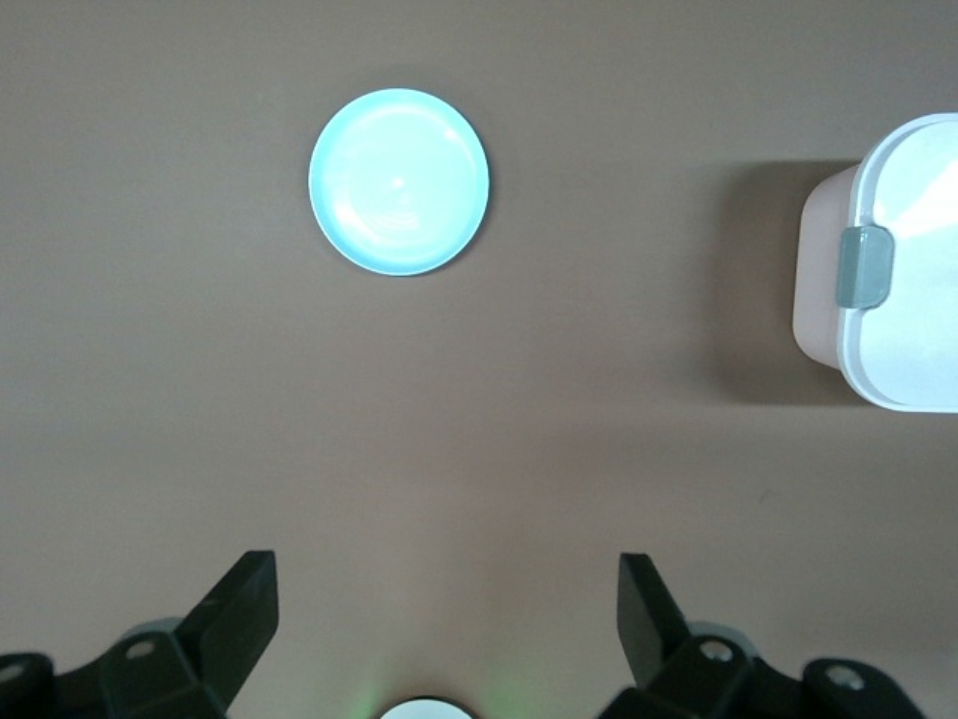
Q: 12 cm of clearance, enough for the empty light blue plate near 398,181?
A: no
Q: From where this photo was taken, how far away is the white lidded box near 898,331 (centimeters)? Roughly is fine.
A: about 47 cm
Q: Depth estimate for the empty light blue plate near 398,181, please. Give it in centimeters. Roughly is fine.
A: about 60 cm
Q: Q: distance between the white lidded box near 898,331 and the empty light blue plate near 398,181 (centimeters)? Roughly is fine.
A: about 48 cm
